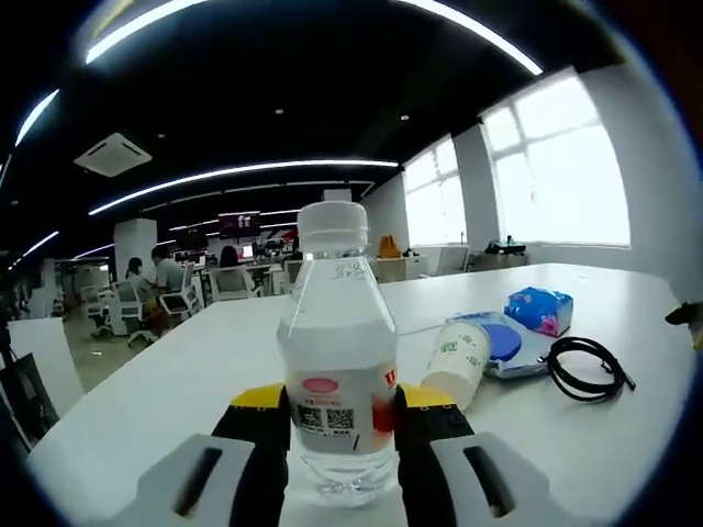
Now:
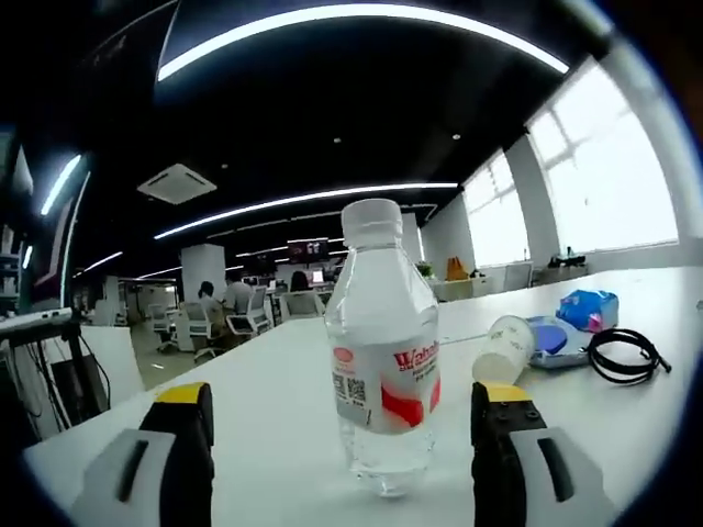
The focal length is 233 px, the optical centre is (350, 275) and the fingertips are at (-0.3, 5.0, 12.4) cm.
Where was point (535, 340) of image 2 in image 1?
[490, 348]
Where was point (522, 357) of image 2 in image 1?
[478, 372]
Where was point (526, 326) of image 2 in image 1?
[482, 334]
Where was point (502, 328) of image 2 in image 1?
[455, 338]
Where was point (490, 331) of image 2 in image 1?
[439, 337]
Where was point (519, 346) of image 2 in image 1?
[475, 361]
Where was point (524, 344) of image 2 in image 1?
[481, 357]
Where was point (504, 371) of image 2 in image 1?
[458, 391]
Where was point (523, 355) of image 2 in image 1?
[479, 370]
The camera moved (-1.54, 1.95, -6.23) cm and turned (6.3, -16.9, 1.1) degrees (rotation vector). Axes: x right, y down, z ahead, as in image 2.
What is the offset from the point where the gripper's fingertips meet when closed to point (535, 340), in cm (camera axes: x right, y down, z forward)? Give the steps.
Match in image 1: (490, 348)
Lens distortion: too large to triangulate
Estimated depth: about 22.4 cm
Right of the camera: about 24.3 cm
Down from the camera: about 8.6 cm
Offset = (right, down, depth) - fingertips = (24.3, 8.6, 22.4) - (-0.3, 5.0, 12.4) = (24.6, 3.6, 10.0) cm
Would the fingertips close on that exact spot? no
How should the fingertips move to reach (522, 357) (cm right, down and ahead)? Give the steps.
Match in image 1: (478, 372)
Lens distortion: too large to triangulate
Estimated depth: about 19.3 cm
Right of the camera: about 19.0 cm
Down from the camera: about 9.1 cm
Offset = (right, down, depth) - fingertips = (19.0, 9.1, 19.3) - (-0.3, 5.0, 12.4) = (19.3, 4.1, 6.9) cm
Would the fingertips close on that exact spot? no
